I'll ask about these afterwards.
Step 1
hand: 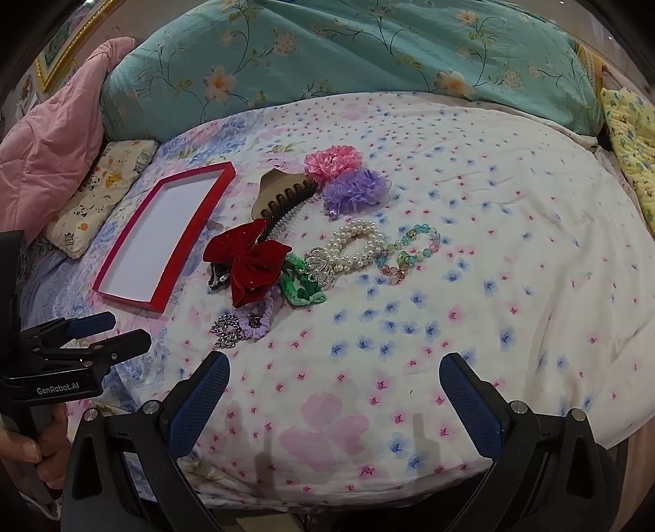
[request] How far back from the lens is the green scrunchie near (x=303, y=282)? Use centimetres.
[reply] 25.3
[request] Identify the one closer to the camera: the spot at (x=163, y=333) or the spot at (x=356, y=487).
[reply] spot at (x=356, y=487)
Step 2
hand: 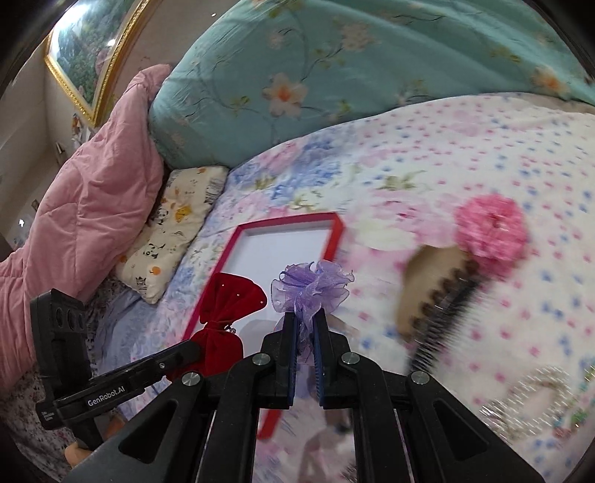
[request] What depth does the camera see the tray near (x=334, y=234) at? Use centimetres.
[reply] 28.1
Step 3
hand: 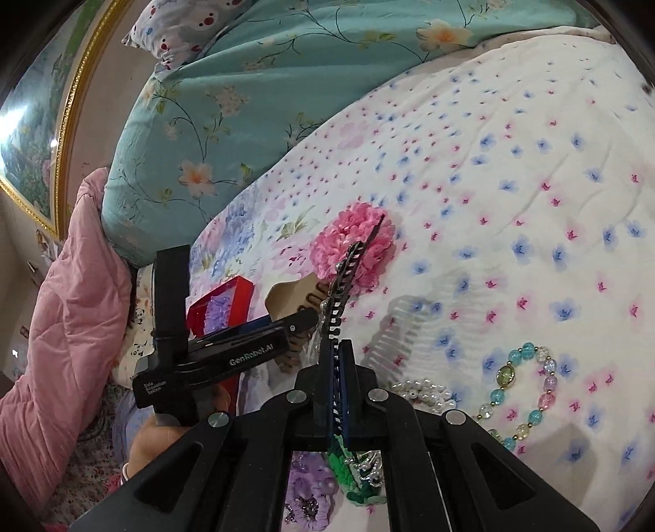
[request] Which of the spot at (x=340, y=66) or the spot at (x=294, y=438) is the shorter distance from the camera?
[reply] spot at (x=294, y=438)
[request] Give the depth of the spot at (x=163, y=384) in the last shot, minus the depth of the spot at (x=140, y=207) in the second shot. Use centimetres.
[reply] -41.1
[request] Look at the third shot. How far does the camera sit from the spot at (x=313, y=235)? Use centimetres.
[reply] 34.6
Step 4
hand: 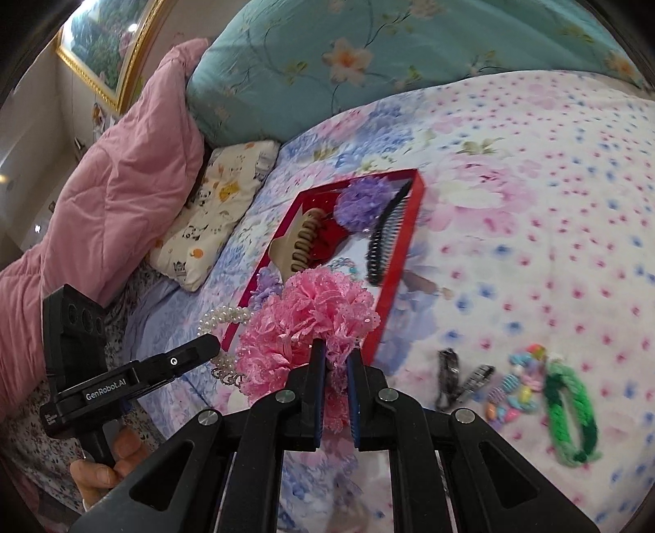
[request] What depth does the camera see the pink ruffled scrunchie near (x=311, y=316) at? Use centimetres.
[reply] 11.9
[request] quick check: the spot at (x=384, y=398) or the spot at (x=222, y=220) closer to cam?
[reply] spot at (x=384, y=398)
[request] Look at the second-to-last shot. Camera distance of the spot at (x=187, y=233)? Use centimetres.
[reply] 60.7
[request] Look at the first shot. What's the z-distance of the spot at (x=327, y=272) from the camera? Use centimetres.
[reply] 24.8
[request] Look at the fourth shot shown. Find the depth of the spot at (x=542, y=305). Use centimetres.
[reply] 15.0
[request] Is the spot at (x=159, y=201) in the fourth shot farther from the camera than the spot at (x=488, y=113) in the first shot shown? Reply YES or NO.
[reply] YES
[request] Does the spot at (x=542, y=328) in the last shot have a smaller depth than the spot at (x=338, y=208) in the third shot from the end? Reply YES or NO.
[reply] YES
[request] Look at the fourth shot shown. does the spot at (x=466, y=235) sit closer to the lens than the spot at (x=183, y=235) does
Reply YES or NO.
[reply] YES
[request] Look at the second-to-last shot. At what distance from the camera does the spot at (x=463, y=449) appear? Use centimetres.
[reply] 5.2
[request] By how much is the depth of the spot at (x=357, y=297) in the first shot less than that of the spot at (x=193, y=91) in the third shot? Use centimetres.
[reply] 9.3
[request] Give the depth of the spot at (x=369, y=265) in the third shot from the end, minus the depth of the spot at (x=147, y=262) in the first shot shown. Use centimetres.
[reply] -8.4
